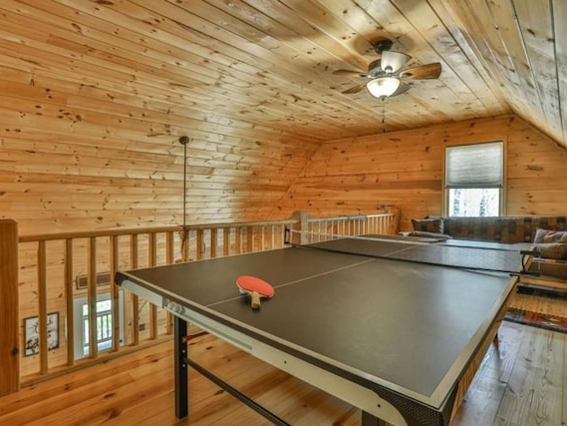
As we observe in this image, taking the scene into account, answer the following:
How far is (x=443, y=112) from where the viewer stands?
4485 millimetres

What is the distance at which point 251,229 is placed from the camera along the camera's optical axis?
3183 millimetres

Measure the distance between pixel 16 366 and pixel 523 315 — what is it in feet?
13.7

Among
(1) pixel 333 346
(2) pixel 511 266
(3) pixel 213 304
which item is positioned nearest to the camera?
(1) pixel 333 346

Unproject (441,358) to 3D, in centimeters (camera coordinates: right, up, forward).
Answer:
(38, -35, 79)

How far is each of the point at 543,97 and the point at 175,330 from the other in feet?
9.15

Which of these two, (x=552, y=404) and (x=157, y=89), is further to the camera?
(x=157, y=89)

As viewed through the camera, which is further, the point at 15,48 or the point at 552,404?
the point at 15,48

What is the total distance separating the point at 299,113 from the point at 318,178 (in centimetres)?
236

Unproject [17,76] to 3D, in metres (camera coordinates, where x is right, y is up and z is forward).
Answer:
(-2.22, 1.14, 2.68)

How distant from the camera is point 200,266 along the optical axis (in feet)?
5.87

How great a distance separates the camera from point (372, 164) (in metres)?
5.92

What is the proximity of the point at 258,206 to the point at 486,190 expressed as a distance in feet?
13.0

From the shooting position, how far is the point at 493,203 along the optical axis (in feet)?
15.8

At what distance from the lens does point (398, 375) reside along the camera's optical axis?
0.73 meters

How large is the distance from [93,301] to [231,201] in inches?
157

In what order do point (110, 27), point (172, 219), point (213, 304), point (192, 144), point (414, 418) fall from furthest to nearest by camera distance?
point (172, 219) → point (192, 144) → point (110, 27) → point (213, 304) → point (414, 418)

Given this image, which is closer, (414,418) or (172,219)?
(414,418)

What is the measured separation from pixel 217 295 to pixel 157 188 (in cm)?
393

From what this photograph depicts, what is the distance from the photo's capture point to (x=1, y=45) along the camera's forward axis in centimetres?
235

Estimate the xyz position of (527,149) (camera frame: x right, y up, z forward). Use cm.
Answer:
(328, 86, 449)

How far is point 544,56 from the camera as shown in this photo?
142 cm

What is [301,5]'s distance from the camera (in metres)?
2.07
